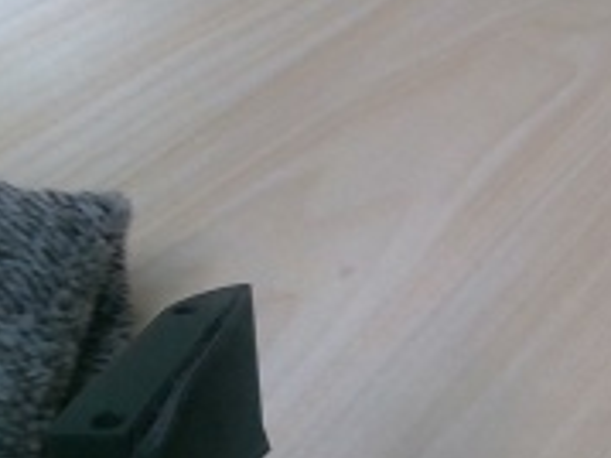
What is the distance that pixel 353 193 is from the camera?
198mm

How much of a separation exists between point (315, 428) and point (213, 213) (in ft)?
0.204

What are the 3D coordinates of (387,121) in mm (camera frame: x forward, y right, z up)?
(210, 24, 30)

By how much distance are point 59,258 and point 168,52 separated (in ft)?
0.288

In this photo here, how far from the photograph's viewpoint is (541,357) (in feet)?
0.564

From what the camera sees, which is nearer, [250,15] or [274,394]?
[274,394]

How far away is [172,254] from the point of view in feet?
0.617

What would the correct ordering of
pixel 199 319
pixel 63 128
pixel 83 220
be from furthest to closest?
pixel 63 128 > pixel 83 220 > pixel 199 319

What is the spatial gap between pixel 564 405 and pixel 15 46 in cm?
17.6

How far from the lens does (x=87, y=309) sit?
15.6 cm

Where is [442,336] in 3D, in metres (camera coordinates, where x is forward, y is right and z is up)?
(0.175, 0.033, -0.026)

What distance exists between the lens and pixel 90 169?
0.661 feet

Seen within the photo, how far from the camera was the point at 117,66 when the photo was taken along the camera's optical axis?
22.1 centimetres

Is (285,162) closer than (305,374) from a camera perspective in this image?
No

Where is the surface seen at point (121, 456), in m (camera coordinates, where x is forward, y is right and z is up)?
(0.069, -0.016, -0.021)

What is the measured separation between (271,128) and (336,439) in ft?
0.291

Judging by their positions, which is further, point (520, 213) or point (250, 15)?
point (250, 15)

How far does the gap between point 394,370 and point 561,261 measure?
0.178ft

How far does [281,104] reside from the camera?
214mm

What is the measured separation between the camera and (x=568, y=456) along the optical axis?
15.9 cm

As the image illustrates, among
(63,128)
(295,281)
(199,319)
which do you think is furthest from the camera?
(63,128)

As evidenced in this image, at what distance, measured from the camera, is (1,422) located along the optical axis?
136mm

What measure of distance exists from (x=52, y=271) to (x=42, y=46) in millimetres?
93
